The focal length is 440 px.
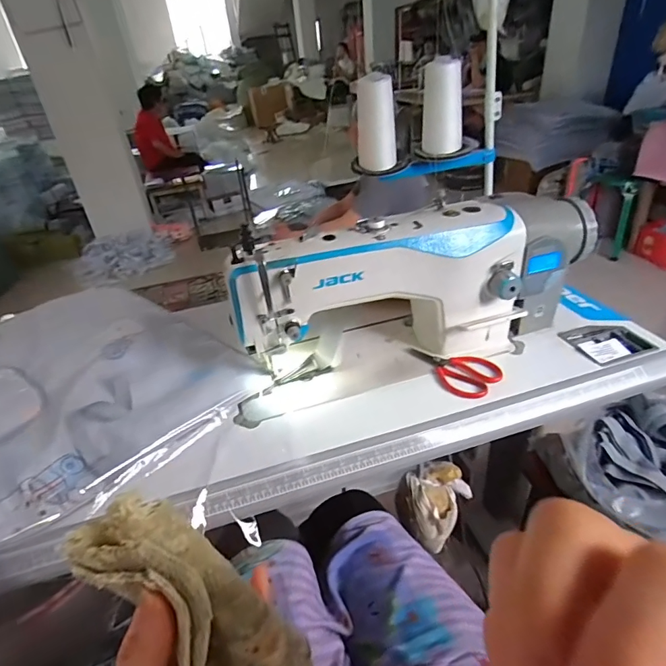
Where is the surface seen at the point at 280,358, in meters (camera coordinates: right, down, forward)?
(-0.092, 0.044, 0.764)

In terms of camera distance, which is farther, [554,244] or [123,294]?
[123,294]

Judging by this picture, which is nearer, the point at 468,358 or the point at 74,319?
the point at 468,358

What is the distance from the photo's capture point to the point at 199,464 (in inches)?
23.17

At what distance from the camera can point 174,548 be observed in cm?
22.6

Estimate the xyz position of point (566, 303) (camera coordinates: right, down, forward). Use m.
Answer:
(0.454, -0.058, 0.850)

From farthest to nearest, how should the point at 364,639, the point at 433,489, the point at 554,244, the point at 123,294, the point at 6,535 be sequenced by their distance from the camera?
the point at 123,294 → the point at 433,489 → the point at 554,244 → the point at 364,639 → the point at 6,535

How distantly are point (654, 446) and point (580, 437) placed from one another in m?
0.125

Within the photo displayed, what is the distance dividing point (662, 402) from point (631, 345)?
206mm

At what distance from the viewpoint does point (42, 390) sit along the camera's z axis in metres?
0.749

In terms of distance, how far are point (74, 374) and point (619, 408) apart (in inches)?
38.96

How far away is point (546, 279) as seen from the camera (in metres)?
0.701

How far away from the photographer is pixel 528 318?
0.750 m

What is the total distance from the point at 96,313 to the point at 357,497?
2.231 feet

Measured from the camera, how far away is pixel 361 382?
2.358 ft

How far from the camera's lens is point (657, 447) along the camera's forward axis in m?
0.790

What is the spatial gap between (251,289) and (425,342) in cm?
34.3

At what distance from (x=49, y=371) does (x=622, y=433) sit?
103.0 cm

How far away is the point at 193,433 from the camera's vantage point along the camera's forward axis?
2.070ft

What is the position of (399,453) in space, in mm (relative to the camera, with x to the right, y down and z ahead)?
(91, 165, 601)

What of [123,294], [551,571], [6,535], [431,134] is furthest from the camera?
[123,294]

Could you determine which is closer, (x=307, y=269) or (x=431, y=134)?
(x=307, y=269)

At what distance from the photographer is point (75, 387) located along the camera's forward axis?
71.6cm
